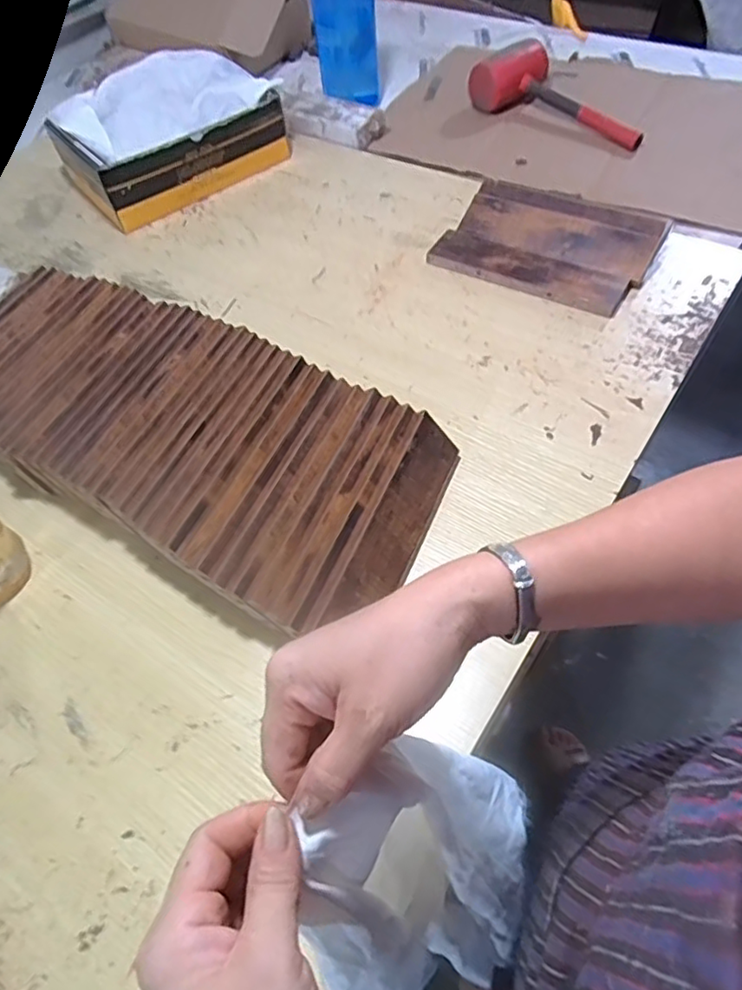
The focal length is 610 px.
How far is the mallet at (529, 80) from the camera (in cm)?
98.2
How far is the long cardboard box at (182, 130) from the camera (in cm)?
92.8
